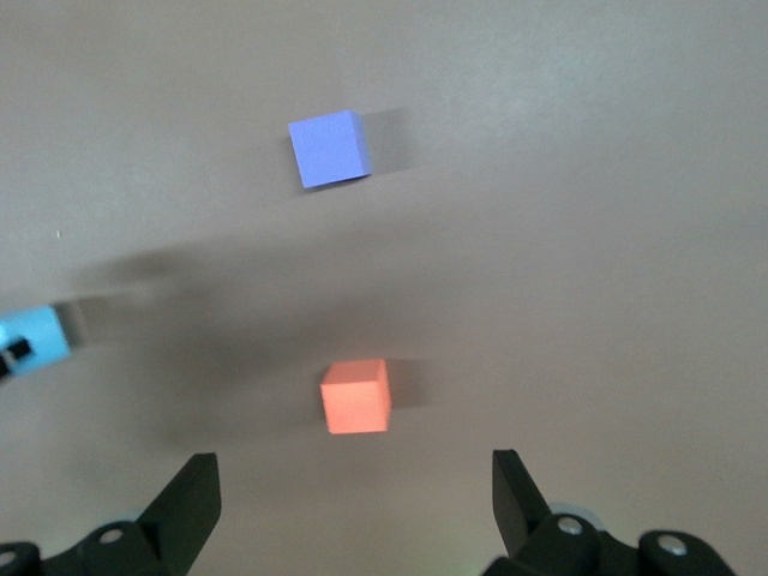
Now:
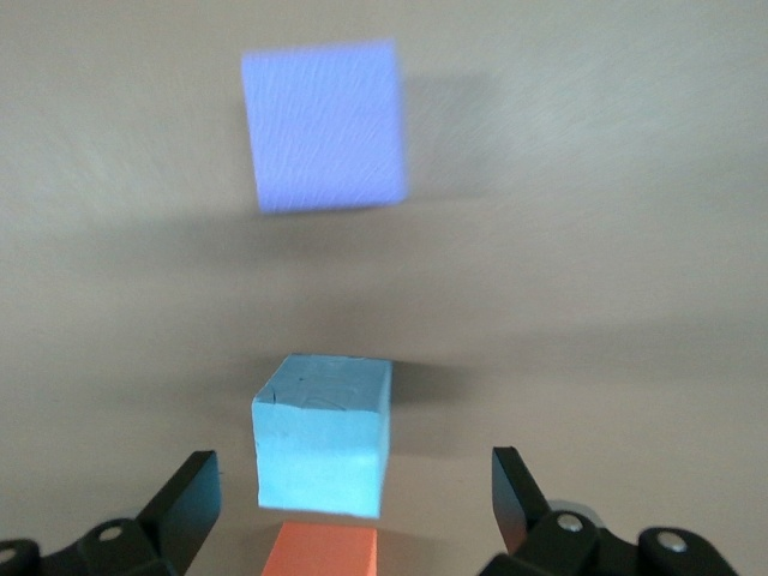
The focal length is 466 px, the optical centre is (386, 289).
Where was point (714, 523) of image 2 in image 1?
[562, 326]
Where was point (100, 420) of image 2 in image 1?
[226, 320]
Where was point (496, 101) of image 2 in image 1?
[407, 121]
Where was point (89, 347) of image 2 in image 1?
[217, 279]
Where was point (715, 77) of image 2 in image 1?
[507, 95]
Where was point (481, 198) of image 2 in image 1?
[408, 169]
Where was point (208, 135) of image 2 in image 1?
[269, 157]
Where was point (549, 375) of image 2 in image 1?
[459, 255]
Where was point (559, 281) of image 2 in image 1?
[454, 205]
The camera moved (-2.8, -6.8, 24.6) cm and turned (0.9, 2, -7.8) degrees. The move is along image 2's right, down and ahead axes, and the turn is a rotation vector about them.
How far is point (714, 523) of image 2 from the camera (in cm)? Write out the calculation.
Match in image 1: (562, 326)
Lens distortion: small
With the camera's turn undone = (562, 326) rotated by (-0.9, -2, 7.8) degrees = (537, 355)
Disparity in x = 537 − 714 = -177 px
Pixels from centre = 537 − 386 = 151 px
Depth = (focal length × move right − pixels from centre × move ahead) ÷ disparity = (466 × (-2.8) − 151 × 24.6) ÷ (-177) = (-1304.8 − 3714.6) ÷ (-177) = -5019.4 ÷ (-177) = 28.4 cm
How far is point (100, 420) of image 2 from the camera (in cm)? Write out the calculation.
Match in image 1: (226, 320)
Lens distortion: small
With the camera's turn undone = (226, 320) rotated by (-0.9, -2, 7.8) degrees = (204, 304)
Disparity in y = 304 − 420 = -116 px
Pixels from centre = 304 − 289 = 15 px
Depth = (focal length × move down − pixels from centre × move ahead) ÷ disparity = (466 × (-6.8) − 15 × 24.6) ÷ (-116) = (-3168.8 − 369) ÷ (-116) = -3537.8 ÷ (-116) = 30.5 cm
